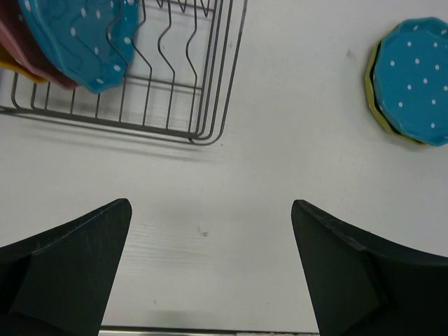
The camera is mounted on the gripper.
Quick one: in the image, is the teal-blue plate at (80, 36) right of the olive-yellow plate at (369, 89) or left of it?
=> Left
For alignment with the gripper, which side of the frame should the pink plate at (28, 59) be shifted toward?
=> Right
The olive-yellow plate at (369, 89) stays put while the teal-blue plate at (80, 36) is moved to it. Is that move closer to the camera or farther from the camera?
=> Farther
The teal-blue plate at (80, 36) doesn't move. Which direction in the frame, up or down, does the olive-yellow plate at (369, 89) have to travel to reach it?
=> Up
